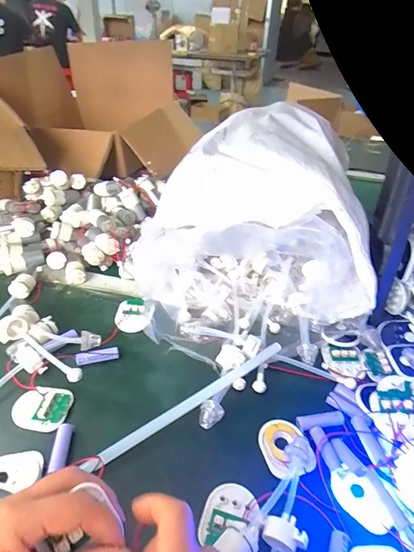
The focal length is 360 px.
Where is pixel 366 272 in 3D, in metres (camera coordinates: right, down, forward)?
(0.207, -0.004, 0.473)

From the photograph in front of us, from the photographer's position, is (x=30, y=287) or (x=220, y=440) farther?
(x=30, y=287)

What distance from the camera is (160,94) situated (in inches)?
42.94

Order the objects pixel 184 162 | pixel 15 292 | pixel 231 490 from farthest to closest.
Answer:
1. pixel 184 162
2. pixel 15 292
3. pixel 231 490

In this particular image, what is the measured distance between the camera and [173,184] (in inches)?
23.31

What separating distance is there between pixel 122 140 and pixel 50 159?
0.593ft

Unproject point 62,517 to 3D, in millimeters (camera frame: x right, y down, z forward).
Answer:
(-88, 146, 220)

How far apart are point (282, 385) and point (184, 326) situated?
13.9 centimetres

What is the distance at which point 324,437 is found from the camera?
373 mm

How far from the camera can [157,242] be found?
1.600 ft

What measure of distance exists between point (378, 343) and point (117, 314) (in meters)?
0.349

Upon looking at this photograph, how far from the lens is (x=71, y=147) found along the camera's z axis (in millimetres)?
832

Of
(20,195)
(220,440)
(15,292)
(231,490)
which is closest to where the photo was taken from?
(231,490)

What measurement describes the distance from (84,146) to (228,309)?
1.881 feet

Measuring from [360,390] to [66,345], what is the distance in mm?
358

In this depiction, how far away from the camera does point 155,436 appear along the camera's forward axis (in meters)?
0.374

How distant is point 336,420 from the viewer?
1.297 ft

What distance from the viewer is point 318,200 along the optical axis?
1.573 feet

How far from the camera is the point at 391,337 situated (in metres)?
0.485

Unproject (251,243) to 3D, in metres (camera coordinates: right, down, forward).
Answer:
(0.059, -0.043, 0.483)

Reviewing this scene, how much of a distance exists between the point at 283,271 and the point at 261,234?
68 millimetres

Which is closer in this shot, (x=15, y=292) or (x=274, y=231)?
(x=274, y=231)

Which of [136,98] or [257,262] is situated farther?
[136,98]
